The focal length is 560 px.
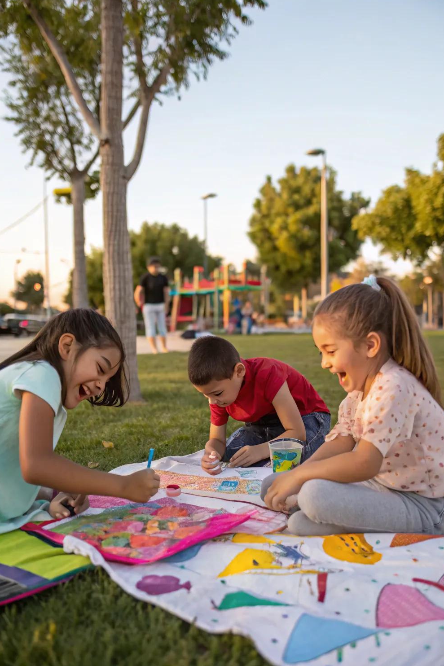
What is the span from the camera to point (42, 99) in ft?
35.7

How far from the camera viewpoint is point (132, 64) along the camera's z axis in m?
6.58

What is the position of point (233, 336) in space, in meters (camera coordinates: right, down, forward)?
(0.43, 0.13, 21.53)

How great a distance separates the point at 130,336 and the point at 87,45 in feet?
14.2

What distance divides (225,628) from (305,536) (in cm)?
78

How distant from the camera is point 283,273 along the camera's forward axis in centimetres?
3116

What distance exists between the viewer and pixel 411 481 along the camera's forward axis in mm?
2199

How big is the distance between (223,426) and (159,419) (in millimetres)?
1666

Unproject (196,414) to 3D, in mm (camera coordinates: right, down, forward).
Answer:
(-243, 774, 5317)

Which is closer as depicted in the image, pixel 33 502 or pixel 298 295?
pixel 33 502

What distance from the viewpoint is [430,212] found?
1437 cm

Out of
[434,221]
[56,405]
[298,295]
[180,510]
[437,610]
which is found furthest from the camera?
[298,295]

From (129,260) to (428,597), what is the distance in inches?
188

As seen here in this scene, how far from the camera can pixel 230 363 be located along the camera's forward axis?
305cm

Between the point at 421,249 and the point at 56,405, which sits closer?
the point at 56,405

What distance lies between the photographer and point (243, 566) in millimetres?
1895

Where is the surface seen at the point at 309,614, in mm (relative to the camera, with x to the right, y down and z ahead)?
(248, 796, 1585)

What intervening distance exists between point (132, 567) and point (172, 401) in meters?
4.16

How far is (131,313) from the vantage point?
591cm

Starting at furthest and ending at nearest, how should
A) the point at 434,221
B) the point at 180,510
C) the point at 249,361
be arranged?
the point at 434,221 > the point at 249,361 > the point at 180,510

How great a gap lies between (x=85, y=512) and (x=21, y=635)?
1042mm

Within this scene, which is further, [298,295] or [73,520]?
[298,295]

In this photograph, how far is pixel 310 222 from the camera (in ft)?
98.6
